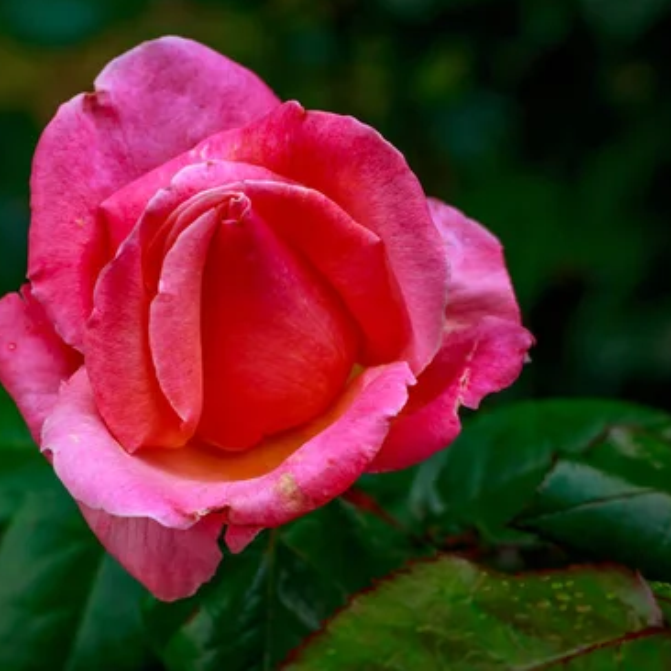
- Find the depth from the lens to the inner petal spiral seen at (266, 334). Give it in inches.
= 11.4
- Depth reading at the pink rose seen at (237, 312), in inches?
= 11.4
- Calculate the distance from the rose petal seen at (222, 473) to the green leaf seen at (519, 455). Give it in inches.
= 3.0
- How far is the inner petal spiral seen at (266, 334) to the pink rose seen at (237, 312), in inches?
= 0.2
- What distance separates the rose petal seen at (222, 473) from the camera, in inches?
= 11.3
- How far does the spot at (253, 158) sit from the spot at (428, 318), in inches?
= 1.5
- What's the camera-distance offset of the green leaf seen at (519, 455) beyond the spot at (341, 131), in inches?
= 2.2
